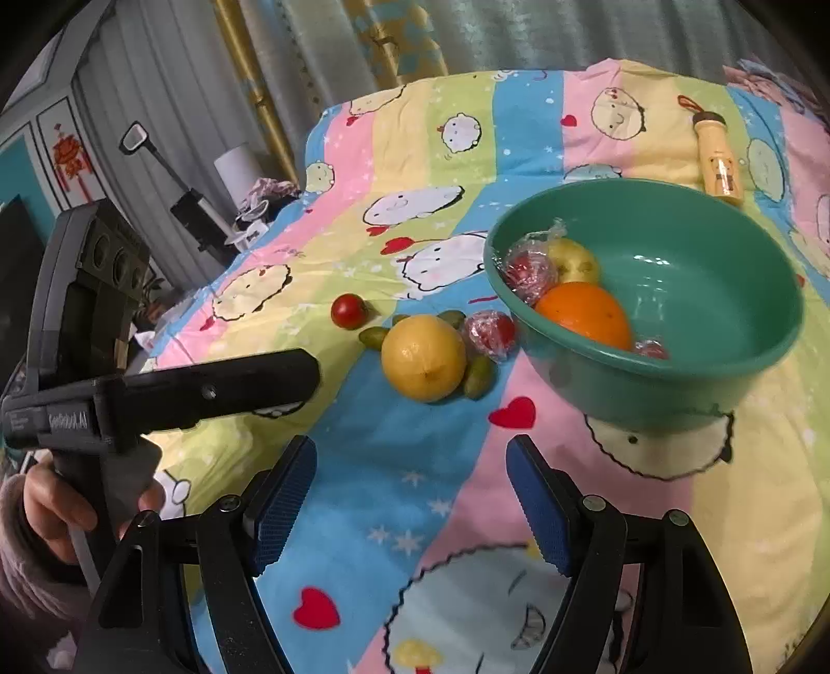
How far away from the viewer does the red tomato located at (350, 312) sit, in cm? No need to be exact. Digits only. 28
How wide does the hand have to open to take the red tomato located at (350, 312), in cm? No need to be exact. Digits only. 3
